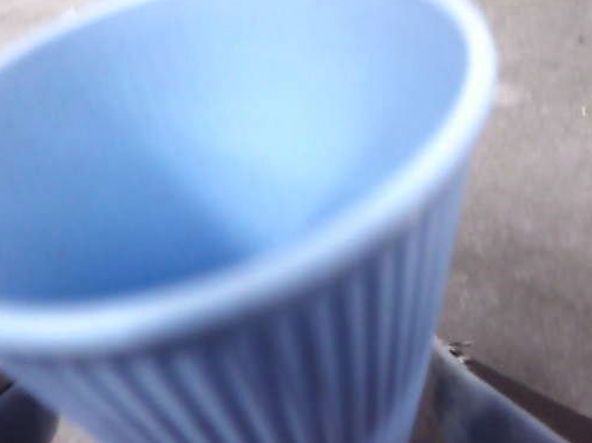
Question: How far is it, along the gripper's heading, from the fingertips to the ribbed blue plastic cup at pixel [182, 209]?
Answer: 0.7 centimeters or so.

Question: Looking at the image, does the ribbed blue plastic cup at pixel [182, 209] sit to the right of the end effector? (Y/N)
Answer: N

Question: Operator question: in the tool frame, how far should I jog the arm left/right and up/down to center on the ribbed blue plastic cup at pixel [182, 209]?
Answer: Shift 1.6 centimeters to the left and 3.5 centimeters up.

